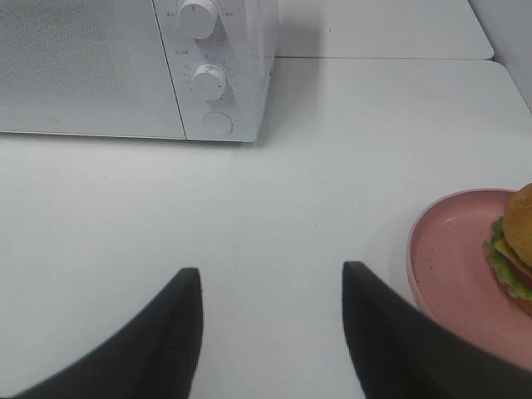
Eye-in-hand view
Prompt: What's the horizontal offset of the burger at pixel x=517, y=245 from the tool tip in this view in inches?
Response: Right: 8.4 in

Prompt: camera to the burger at pixel x=517, y=245 distance pls
Use inches.
Response: 13.8 in

Prompt: Horizontal alignment with the pink plate at pixel x=453, y=258 requires moving which way, left or right?
Response: Right

Prompt: If the hand keeps moving straight where it points, how far until the fingertips are level with the pink plate at pixel x=453, y=258 in inches?
Response: 10.0 in

